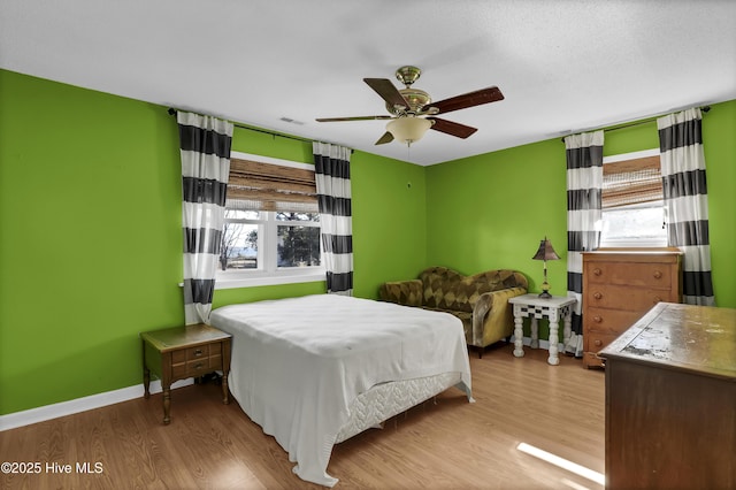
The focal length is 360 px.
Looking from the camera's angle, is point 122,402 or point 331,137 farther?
point 331,137

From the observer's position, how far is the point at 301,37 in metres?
2.14

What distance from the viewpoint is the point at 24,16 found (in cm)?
194

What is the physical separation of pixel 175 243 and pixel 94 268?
617 millimetres

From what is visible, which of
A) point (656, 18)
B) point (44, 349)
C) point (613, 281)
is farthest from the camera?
point (613, 281)

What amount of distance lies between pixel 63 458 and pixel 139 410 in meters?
0.63

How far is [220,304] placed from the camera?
3523 millimetres

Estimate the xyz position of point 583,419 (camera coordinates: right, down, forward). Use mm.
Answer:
(1551, 1253, 2619)

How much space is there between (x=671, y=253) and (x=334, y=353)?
10.1ft

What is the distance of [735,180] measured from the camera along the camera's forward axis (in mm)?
3195

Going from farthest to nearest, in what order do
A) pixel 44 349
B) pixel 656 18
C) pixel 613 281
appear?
pixel 613 281, pixel 44 349, pixel 656 18

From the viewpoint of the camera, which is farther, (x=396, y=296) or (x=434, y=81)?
(x=396, y=296)

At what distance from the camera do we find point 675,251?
336 centimetres

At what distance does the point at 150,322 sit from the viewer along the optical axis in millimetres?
3133

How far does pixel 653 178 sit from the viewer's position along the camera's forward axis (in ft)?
11.9

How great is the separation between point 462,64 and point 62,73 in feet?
9.19

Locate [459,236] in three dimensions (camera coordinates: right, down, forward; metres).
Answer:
(1.31, -0.12, 5.22)

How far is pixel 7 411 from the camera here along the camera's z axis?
251 centimetres

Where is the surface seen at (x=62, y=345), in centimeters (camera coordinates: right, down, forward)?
(-228, 75, 272)

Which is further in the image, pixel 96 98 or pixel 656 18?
pixel 96 98

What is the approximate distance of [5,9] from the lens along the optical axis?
6.18ft

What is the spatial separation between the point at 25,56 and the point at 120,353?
220 cm

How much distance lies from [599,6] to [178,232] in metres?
3.42
